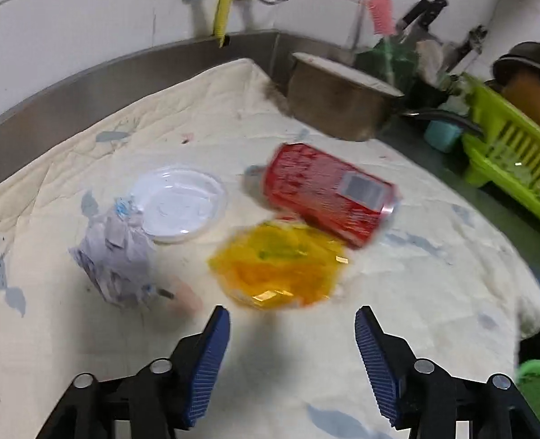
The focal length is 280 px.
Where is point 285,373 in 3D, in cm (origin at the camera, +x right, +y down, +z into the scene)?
(0.9, 10.0, 16.2)

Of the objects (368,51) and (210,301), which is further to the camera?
(368,51)

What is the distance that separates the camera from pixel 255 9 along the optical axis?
0.408 m

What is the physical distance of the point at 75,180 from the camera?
234 mm

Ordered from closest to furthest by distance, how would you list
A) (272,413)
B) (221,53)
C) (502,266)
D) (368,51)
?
(272,413), (502,266), (221,53), (368,51)

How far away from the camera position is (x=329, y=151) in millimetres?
366

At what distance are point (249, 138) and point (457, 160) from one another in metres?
0.437

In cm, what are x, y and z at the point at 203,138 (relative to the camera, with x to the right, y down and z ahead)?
(-8.5, -10.4, 34.0)

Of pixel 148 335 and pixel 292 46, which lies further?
pixel 292 46

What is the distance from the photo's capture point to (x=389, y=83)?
0.493 metres

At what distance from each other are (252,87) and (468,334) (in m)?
0.470

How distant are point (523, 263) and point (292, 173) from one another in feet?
1.210

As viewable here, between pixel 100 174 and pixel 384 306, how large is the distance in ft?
1.009

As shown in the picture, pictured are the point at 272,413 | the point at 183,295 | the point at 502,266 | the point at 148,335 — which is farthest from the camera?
the point at 502,266

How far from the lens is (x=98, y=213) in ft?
0.749

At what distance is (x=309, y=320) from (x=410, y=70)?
55.1 cm

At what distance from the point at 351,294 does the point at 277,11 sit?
0.561 m

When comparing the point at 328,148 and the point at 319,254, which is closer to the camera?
the point at 319,254

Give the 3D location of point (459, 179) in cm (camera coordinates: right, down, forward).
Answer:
(34.3, -8.0, 42.1)

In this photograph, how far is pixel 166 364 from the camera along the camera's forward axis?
0.239ft

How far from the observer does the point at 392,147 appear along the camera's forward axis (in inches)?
17.22

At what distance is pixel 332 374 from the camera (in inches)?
6.45

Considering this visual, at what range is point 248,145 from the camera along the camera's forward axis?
34.2cm
